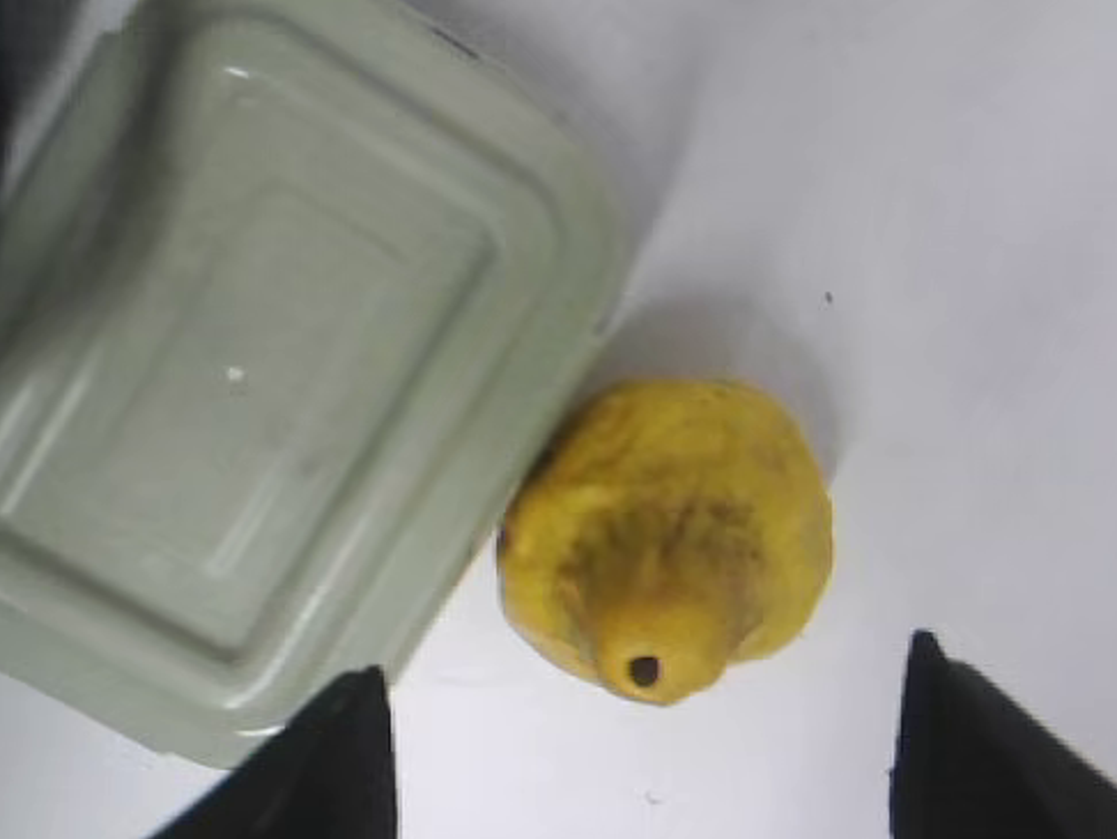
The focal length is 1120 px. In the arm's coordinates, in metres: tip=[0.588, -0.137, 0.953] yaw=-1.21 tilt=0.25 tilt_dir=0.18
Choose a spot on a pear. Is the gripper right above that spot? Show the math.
Pear: at (665, 536)
Where the gripper would land: (618, 568)
Gap right in the image ≈ 0.009 m
Gap up in the image ≈ 0.004 m
Image right, in the arm's axes = (cos(yaw), sin(yaw)) = (cos(-1.21), sin(-1.21)) = (0.353, -0.936)
Image up, in the arm's axes = (-sin(yaw), cos(yaw)) = (0.936, 0.353)
Move = gap right * image right + gap up * image up = 0.009 * (0.353, -0.936) + 0.004 * (0.936, 0.353) = (0.007, -0.007) m
New position = tip + move = (0.588, -0.137) + (0.007, -0.007) = (0.595, -0.144) m
Length of the move = sqrt(0.007^2 + (-0.007)^2) = 0.010 m
Lined up (within 0.02 m)? 0.010 < 0.02, so yes
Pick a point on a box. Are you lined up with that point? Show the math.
Box: at (240, 387)
Where the gripper would land: (618, 568)
Gap right in the image ≈ -0.070 m
Gap up in the image ≈ 0.031 m
Image right, in the arm's axes = (cos(yaw), sin(yaw)) = (cos(-1.21), sin(-1.21)) = (0.353, -0.936)
Image up, in the arm's axes = (-sin(yaw), cos(yaw)) = (0.936, 0.353)
Move = gap right * image right + gap up * image up = -0.070 * (0.353, -0.936) + 0.031 * (0.936, 0.353) = (0.004, 0.076) m
New position = tip + move = (0.588, -0.137) + (0.004, 0.076) = (0.592, -0.061) m
Length of the move = sqrt(0.004^2 + 0.076^2) = 0.076 m
Lined up (within 0.02 m)? 0.076 >= 0.02, so no
